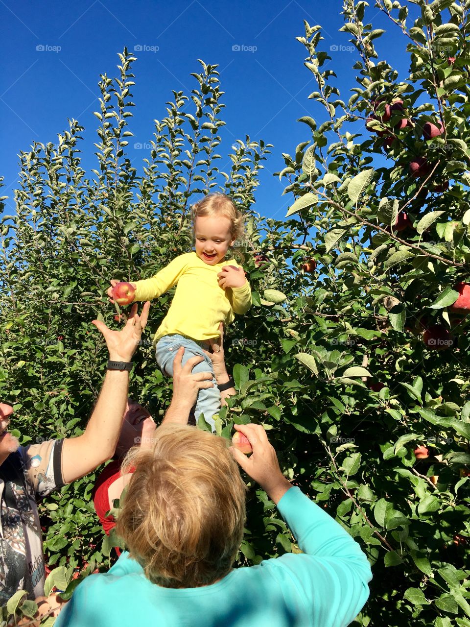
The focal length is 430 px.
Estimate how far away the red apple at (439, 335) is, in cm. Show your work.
Edges: (423, 337), (452, 337)
Real size ≈ 11.6 cm
Size in pixels = 452 − 423 = 29 px
Distance = focal length × real size ÷ size in pixels = 430 × 11.6 ÷ 29 = 172.0 cm
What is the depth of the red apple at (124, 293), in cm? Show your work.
Edges: (123, 282), (123, 305)
Real size ≈ 10.4 cm
Size in pixels = 305 − 282 = 23 px
Distance = focal length × real size ÷ size in pixels = 430 × 10.4 ÷ 23 = 194.4 cm
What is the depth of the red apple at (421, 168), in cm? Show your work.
Edges: (409, 167), (430, 167)
Real size ≈ 8.9 cm
Size in pixels = 430 − 409 = 21 px
Distance = focal length × real size ÷ size in pixels = 430 × 8.9 ÷ 21 = 182.2 cm
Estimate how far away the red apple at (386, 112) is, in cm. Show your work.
Edges: (375, 101), (389, 119)
Real size ≈ 10.7 cm
Size in pixels = √((389 − 375)² + (119 − 101)²) = 23 px
Distance = focal length × real size ÷ size in pixels = 430 × 10.7 ÷ 23 = 200.0 cm
